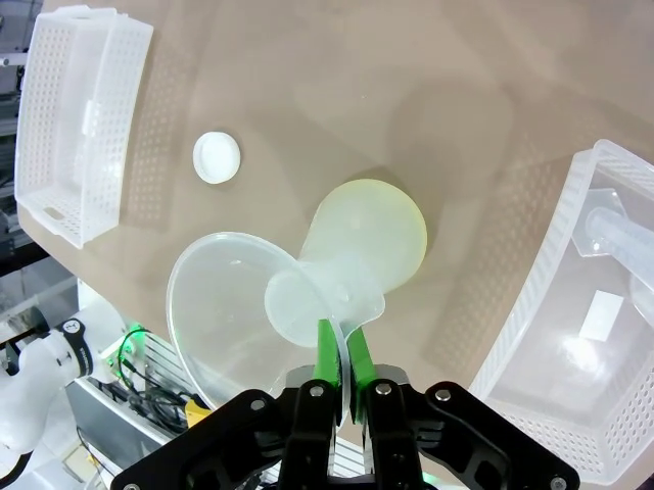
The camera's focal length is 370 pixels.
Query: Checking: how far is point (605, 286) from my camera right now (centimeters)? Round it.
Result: 28 cm.
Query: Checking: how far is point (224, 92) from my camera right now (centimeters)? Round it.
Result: 35 cm.
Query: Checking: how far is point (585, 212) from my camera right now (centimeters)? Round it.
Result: 27 cm.
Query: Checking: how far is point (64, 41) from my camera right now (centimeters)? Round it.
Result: 38 cm.
